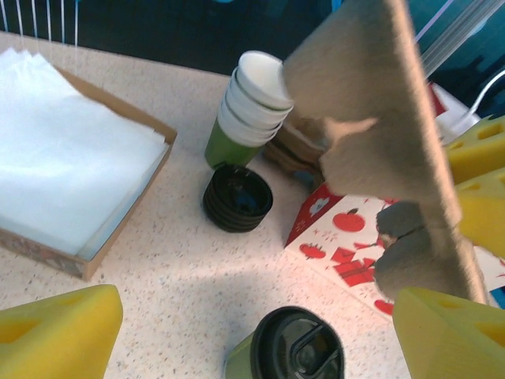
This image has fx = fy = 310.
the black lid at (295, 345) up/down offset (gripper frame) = down: 15.7 centimetres
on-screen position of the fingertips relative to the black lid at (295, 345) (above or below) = above
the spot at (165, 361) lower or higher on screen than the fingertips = lower
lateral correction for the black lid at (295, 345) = right
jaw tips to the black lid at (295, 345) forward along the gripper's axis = 9.9 centimetres
